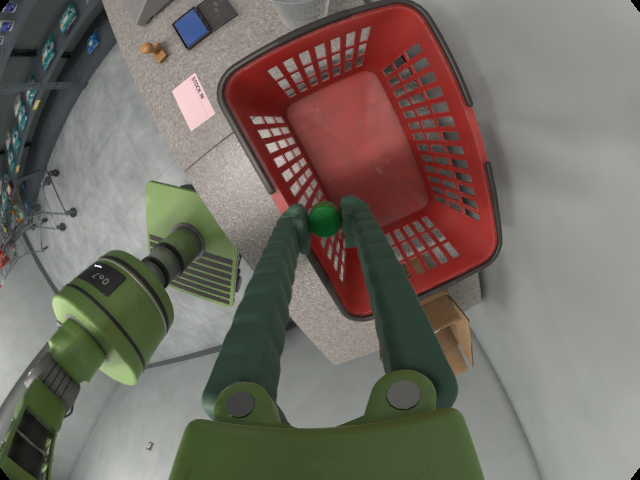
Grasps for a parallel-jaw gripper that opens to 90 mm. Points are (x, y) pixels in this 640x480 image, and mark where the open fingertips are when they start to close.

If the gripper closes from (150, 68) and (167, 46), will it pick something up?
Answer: No

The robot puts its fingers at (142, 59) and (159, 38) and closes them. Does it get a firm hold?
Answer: Yes

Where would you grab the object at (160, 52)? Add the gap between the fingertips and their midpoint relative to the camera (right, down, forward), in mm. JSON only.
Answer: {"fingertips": [[143, 60], [160, 38]], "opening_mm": 68, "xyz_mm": [-398, -449, 325]}

